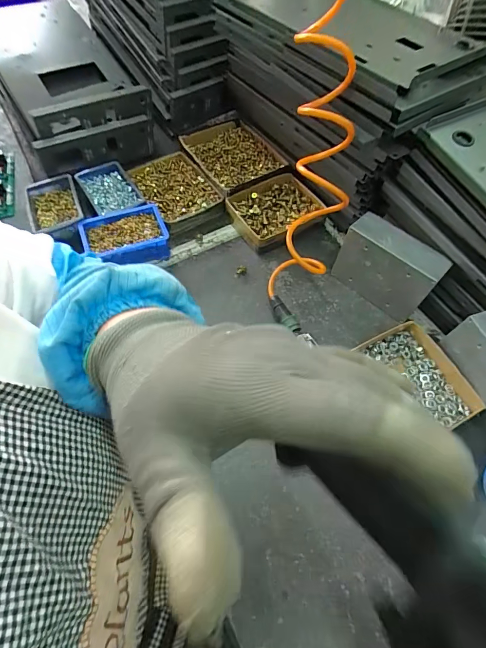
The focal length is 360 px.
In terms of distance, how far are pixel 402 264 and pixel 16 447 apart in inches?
21.62

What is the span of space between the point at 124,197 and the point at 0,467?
657 millimetres

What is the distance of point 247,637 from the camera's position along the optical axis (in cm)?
41.6

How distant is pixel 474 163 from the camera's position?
0.486 meters

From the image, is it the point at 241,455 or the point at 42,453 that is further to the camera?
the point at 241,455

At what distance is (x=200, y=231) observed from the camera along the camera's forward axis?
2.411 ft

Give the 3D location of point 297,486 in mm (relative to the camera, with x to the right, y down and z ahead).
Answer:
(76, 226, 498)

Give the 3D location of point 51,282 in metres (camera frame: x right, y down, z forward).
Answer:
(-0.140, -0.030, 0.262)

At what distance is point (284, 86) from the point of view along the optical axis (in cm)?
62.5

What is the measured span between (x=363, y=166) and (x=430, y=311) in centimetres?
28.2

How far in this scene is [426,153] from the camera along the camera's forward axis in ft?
1.686

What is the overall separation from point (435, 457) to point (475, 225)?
0.556 metres

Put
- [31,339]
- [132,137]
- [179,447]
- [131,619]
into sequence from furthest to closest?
1. [132,137]
2. [131,619]
3. [31,339]
4. [179,447]

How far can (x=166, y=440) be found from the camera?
5.40 inches

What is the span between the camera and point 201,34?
2.443ft

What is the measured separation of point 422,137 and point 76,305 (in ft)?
1.739

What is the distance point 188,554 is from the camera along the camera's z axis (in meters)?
0.107

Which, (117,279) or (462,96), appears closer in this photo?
(117,279)

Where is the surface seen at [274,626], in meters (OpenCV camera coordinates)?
(0.038, 0.358, 0.424)

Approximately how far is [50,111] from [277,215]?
1.645 ft

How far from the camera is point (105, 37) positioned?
38.58 inches

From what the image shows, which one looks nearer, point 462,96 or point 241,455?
point 241,455

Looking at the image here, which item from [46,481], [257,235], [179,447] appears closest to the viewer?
[179,447]
